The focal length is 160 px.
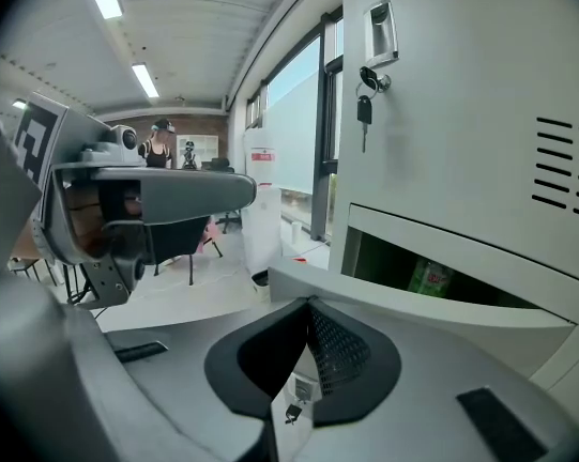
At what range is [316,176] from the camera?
4.117 feet

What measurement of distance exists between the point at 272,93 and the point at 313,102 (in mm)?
1313

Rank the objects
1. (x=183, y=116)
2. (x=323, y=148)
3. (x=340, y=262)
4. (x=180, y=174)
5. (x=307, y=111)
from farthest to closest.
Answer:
(x=183, y=116) → (x=307, y=111) → (x=323, y=148) → (x=340, y=262) → (x=180, y=174)

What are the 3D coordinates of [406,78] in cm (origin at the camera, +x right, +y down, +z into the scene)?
(10.6, -14.3, 8.9)

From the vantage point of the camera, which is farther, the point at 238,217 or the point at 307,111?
the point at 238,217

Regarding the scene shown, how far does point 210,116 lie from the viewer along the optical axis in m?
3.312

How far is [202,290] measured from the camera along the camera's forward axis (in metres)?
1.352

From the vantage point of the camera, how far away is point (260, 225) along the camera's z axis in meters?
1.382

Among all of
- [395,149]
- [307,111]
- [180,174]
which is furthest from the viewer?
[307,111]

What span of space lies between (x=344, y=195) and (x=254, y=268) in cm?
138.8

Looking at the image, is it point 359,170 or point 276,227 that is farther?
point 276,227

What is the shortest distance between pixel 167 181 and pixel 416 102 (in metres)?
0.202

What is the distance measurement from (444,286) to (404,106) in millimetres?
266

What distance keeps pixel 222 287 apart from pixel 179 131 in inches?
154.24

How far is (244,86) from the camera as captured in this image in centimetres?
223.6

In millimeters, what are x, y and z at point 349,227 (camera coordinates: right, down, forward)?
(79, -4, 203)

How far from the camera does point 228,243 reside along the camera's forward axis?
221.0 centimetres

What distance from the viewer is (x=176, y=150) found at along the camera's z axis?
3.232 meters

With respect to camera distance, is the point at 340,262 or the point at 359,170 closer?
the point at 359,170

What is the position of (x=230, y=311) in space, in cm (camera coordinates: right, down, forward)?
(-45.4, 61.6, 116.0)

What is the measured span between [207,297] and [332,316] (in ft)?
4.893

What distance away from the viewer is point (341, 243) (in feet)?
0.716

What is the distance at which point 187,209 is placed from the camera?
92mm
